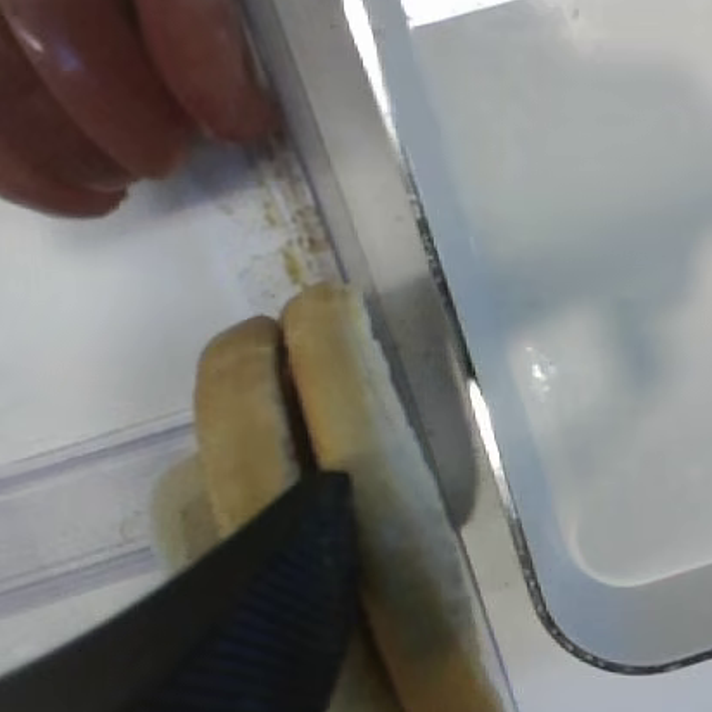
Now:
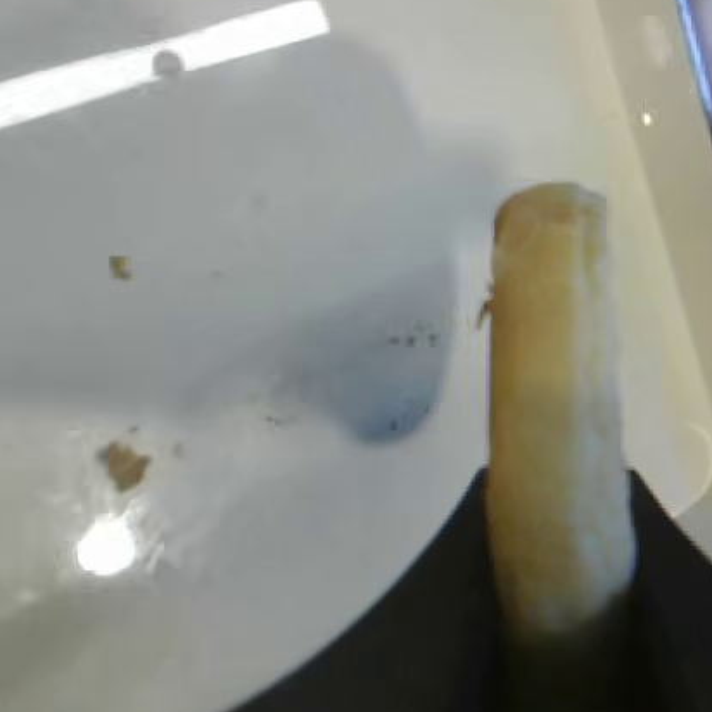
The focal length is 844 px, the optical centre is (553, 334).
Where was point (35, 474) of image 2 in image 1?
[697, 195]
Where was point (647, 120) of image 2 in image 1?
out of view
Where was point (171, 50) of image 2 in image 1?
out of view
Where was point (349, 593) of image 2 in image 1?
out of view
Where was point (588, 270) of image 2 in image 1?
moved
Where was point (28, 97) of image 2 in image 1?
out of view
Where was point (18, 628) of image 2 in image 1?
[661, 323]
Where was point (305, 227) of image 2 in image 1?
out of view
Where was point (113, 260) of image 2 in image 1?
out of view
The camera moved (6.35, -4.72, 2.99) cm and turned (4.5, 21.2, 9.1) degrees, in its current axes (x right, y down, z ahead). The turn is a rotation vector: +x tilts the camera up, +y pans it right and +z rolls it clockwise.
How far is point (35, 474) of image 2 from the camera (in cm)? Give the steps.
Same point in image 1: (697, 195)
Lens distortion: small
Without the rotation = (697, 195) rotated by (-4.5, -21.2, -9.1) degrees = (364, 266)
Shift in x = 364 - 35 = 329 px
Pixels from centre = 364 - 553 = -189 px
Depth = (focal length × move right - pixels from centre × move ahead) / shift = (844 × 6.35 - (-189) × 2.99) / 329 = (5359.4 - (-565.11)) / 329 = 5924.51 / 329 = 18.0 cm
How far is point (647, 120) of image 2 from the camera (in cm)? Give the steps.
Same point in image 1: out of view, so can't triangulate
Depth by eye ≈ 24.7 cm
